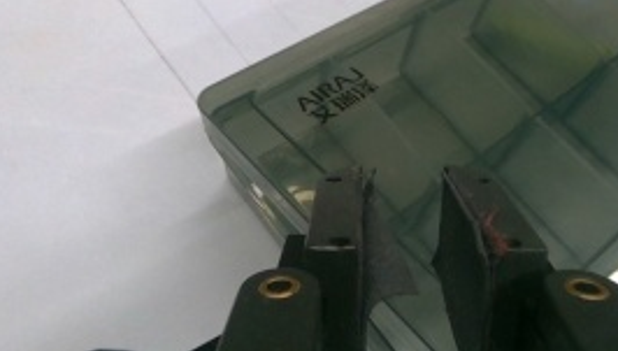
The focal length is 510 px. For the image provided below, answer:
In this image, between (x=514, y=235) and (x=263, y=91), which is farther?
(x=263, y=91)

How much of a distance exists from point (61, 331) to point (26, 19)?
144 millimetres

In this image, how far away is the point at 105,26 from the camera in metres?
0.241

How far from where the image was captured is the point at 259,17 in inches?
9.81

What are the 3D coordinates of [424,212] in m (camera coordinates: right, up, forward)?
(0.038, -0.012, 0.161)

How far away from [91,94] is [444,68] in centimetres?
14.8

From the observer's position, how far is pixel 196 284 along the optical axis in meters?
0.187

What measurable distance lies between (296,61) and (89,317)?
11.5 centimetres

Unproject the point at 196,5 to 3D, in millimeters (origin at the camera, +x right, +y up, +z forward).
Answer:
(-53, 82, 250)

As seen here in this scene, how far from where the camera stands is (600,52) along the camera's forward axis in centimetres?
20.0

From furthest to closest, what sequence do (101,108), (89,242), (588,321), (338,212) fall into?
(101,108), (89,242), (338,212), (588,321)

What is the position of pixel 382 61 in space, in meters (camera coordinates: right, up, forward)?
(0.028, 0.043, 0.189)

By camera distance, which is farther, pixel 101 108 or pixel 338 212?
pixel 101 108

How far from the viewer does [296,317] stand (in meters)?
0.066

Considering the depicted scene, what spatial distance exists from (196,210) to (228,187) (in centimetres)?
1.6

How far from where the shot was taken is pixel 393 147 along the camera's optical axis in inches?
6.66

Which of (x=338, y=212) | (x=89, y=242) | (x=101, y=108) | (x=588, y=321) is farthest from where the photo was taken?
(x=101, y=108)

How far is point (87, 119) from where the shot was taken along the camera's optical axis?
217mm

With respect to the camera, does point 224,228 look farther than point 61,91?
No

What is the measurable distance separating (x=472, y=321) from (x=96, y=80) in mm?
198

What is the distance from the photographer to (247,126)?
0.167 m

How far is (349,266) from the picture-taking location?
7.8 cm

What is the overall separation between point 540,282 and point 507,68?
14.1cm
